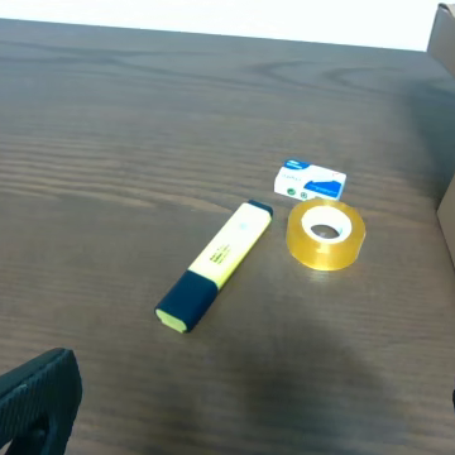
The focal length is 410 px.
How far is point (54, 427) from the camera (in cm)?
8.8
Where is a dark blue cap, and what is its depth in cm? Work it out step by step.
Pixel: (188, 297)
Edges: (167, 325), (206, 279)
Span in pixels = √((206 − 167)² + (325 − 279)²) = 60 px
True span ≈ 3.6 cm
Depth = focal length × true span ÷ span in pixels = 410 × 3.6 ÷ 60 = 24.6 cm
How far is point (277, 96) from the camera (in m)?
0.454
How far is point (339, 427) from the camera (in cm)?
21.5
